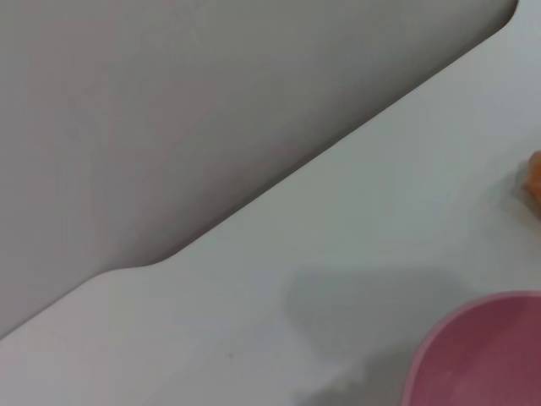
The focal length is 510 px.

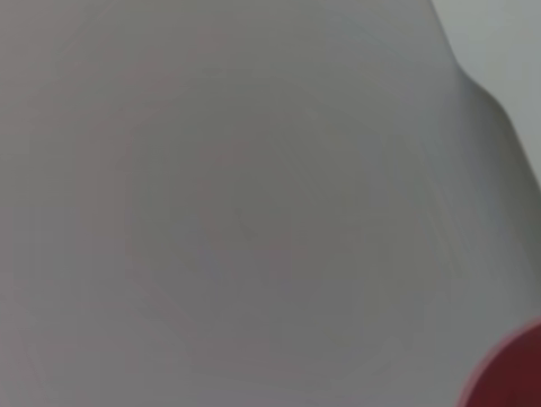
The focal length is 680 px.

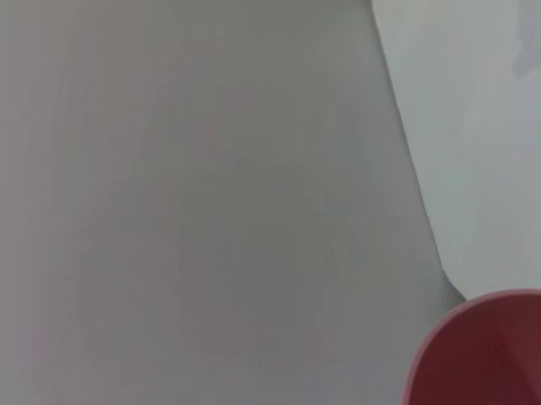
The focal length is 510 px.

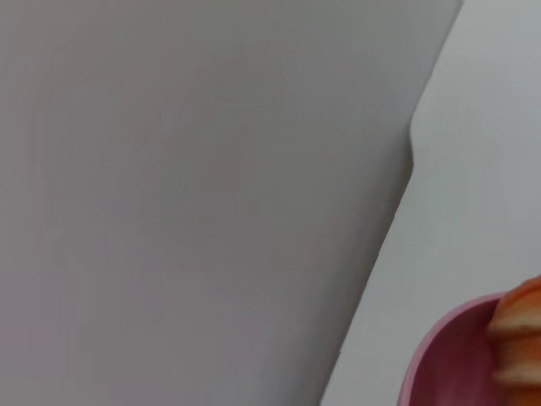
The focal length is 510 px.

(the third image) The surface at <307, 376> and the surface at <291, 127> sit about 24.4 cm from each other.
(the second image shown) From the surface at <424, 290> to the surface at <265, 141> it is 12.9 cm.
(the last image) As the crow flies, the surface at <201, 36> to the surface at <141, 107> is 5.8 cm.
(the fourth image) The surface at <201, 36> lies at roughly 30.9 cm from the camera.
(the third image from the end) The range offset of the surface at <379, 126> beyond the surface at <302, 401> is 7.1 cm.
